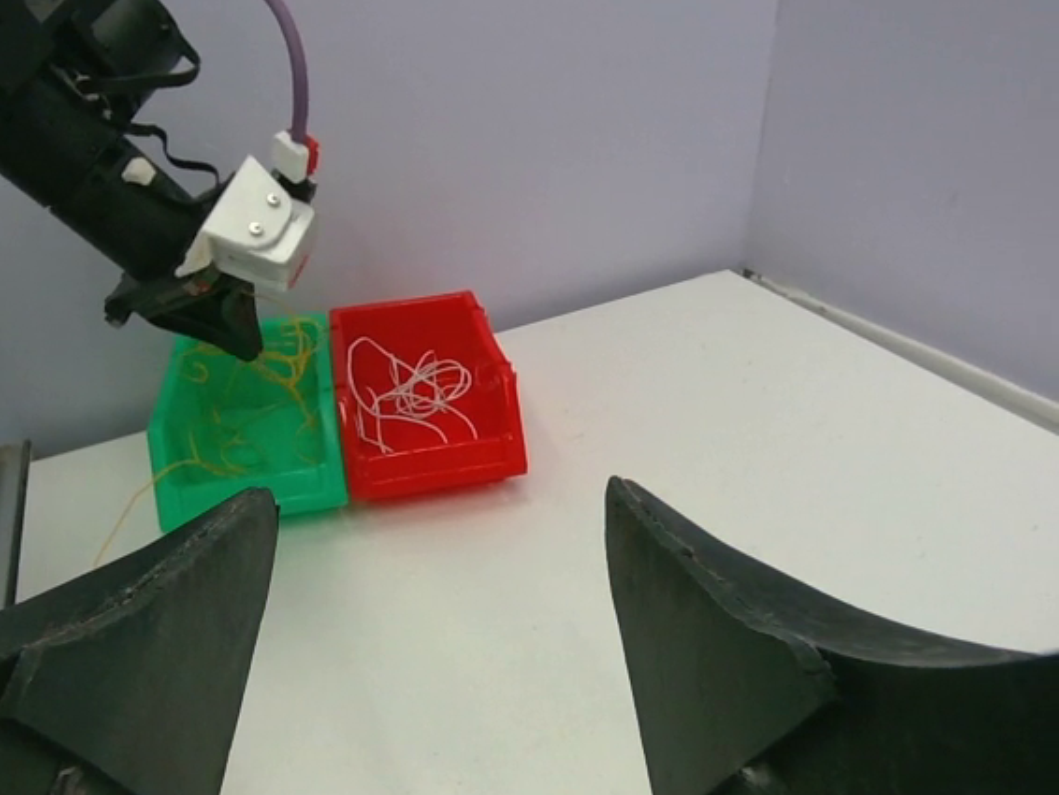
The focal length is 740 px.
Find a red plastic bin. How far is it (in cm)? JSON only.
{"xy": [449, 324], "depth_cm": 60.5}
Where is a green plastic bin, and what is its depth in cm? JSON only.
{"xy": [221, 414], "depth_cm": 60.2}
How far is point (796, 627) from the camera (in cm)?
7.6
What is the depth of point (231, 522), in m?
0.12
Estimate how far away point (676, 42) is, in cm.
66.2
